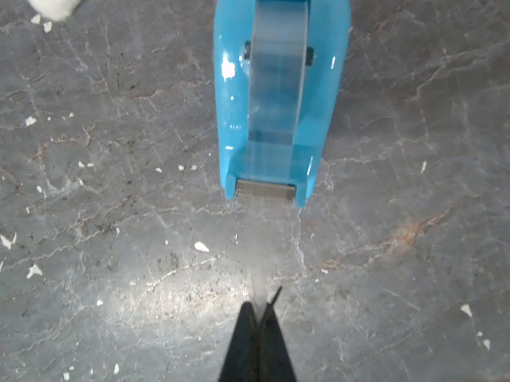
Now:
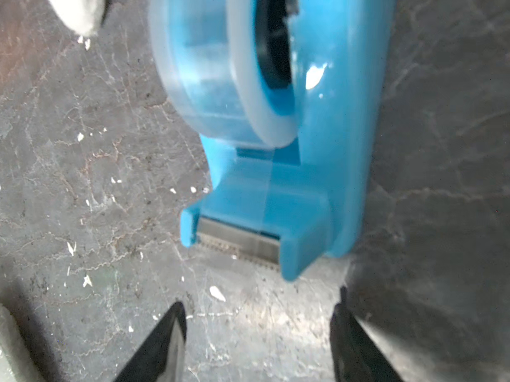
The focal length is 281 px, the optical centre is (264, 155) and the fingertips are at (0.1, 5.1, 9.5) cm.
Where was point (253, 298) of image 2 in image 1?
[233, 243]
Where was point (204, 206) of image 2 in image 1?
[239, 171]
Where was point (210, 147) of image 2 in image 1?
[225, 130]
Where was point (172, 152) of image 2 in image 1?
[160, 137]
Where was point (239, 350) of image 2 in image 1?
[220, 284]
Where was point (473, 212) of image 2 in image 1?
[365, 169]
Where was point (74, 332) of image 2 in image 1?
[8, 331]
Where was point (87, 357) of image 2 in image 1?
[30, 351]
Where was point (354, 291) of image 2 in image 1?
[305, 222]
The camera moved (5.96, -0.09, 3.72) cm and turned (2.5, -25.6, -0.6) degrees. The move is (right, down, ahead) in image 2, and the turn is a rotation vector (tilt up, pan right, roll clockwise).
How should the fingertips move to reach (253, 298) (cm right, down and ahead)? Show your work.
Same point in image 1: (233, 243)
Lens distortion: small
Without the rotation = (233, 243) rotated by (-2.5, 25.6, 0.6) degrees = (362, 262)
Parallax in x = 362 - 253 = 109 px
Pixels from centre = 362 - 264 = 98 px
Depth = (focal length * move right - pixels from centre * move ahead) / parallax = (281 * 5.96 - 98 * 3.72) / 109 = (1674.76 - 364.56) / 109 = 1310.2 / 109 = 12.0 cm
Right of the camera ~ -0.5 cm
Down from the camera ~ 5.7 cm
Offset = (right, down, depth) - fingertips = (-0.5, 5.7, 12.0) - (0.1, 5.1, 9.5) = (-0.6, 0.6, 2.5) cm
Between the fingers? no
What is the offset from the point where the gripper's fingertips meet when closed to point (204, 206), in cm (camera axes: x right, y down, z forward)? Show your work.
Same point in image 1: (239, 171)
Lens distortion: small
Without the rotation = (239, 171) rotated by (-2.5, 25.6, 0.6) degrees = (369, 185)
Parallax in x = 369 - 204 = 165 px
Pixels from centre = 369 - 264 = 105 px
Depth = (focal length * move right - pixels from centre * move ahead) / parallax = (281 * 5.96 - 105 * 3.72) / 165 = (1674.76 - 390.6) / 165 = 1284.16 / 165 = 7.8 cm
Right of the camera = (x - centre x) * depth / focal length = (204 - 264) * 7.8 / 281 = -1.7 cm
Down from the camera = (y - centre y) * depth / focal length = (206 - 155) * 7.8 / 281 = 1.4 cm
Offset = (right, down, depth) - fingertips = (-1.7, 1.4, 7.8) - (0.1, 5.1, 9.5) = (-1.8, -3.7, -1.7) cm
Between the fingers? no
